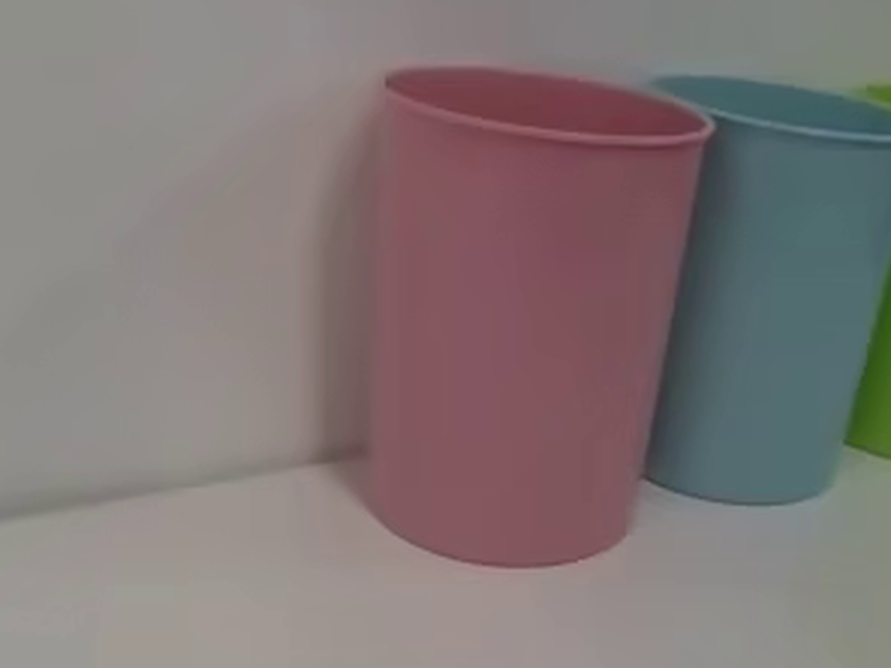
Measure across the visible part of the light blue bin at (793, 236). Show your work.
Actual size ≈ 24.6 cm
Edge pixels: (785, 501), (792, 86)
Size in pixels = √((792 - 785)² + (501 - 86)²) = 415 px
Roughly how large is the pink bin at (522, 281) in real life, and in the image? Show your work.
Actual size ≈ 24.8 cm
Edge pixels: (456, 555), (555, 77)
Size in pixels = √((555 - 456)² + (555 - 77)²) = 488 px
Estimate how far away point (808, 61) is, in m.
0.737
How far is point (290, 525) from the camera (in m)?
0.591
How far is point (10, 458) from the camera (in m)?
0.555
